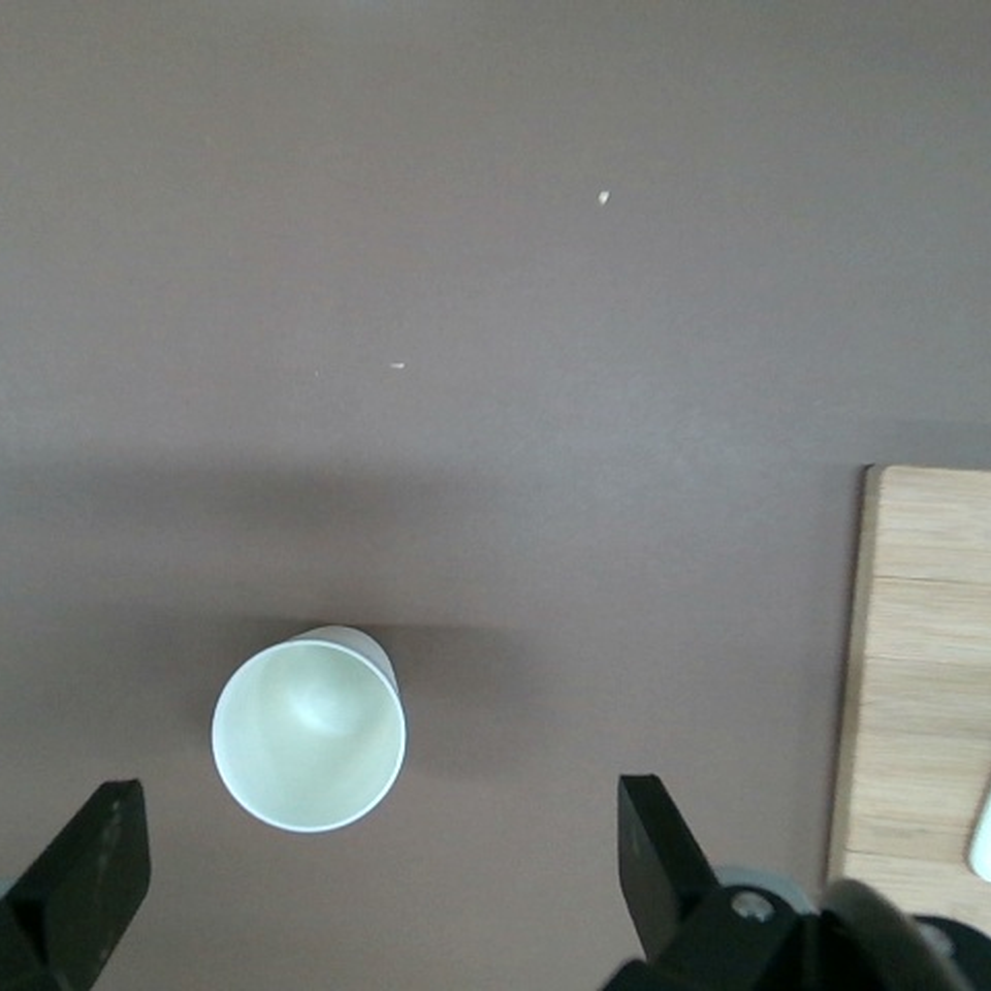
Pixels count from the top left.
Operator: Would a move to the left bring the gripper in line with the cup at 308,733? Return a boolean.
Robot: True
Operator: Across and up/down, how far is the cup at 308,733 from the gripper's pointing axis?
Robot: Left by 4.8 centimeters, down by 7.9 centimeters
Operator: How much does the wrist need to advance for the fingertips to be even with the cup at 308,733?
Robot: 21.3 centimeters
